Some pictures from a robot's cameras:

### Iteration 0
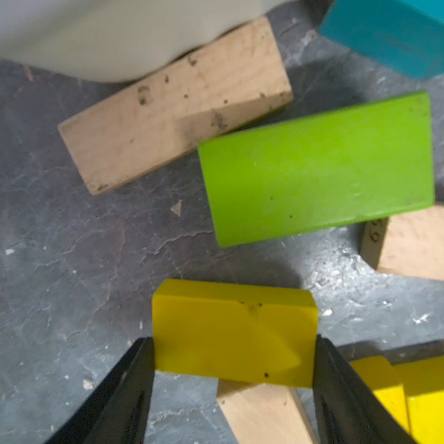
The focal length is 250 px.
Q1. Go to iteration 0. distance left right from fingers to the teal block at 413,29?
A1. Right: 47 mm


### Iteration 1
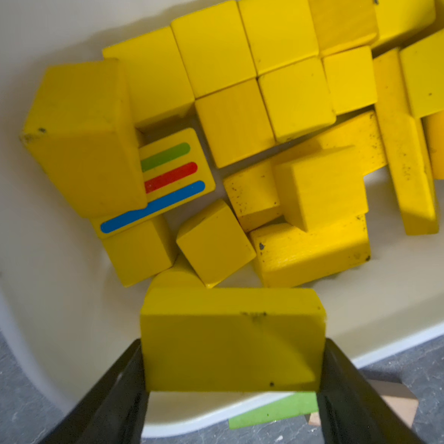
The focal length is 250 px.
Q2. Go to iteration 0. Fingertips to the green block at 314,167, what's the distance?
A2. 71 mm


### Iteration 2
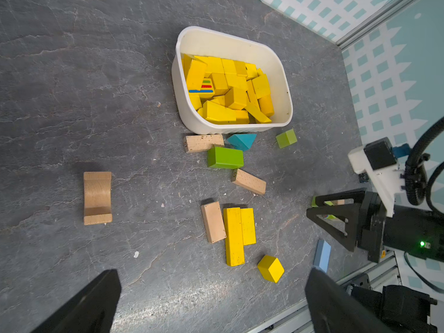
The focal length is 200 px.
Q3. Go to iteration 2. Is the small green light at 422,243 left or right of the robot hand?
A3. Right

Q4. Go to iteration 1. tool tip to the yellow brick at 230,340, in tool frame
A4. Right: 0 mm, up: 14 mm, back: 5 mm

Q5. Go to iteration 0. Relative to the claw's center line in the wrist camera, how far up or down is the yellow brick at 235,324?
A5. Up: 16 mm

